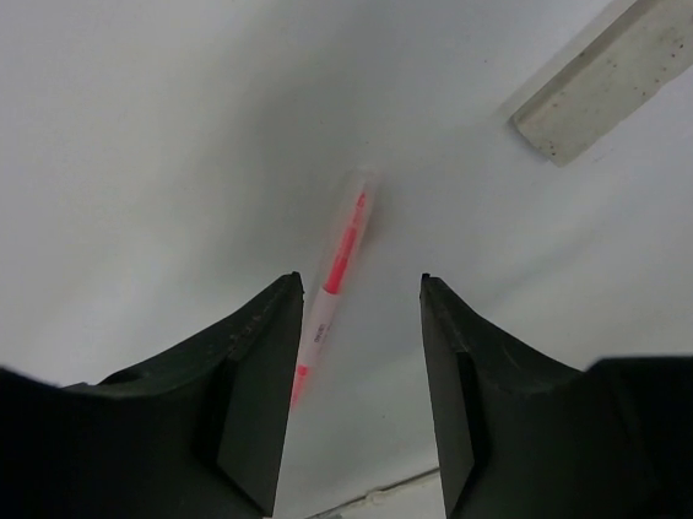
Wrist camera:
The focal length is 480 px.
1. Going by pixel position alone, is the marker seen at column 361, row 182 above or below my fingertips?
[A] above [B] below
A
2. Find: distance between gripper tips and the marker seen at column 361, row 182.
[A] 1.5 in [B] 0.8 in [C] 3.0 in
A
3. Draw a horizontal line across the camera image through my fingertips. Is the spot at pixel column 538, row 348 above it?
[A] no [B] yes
A
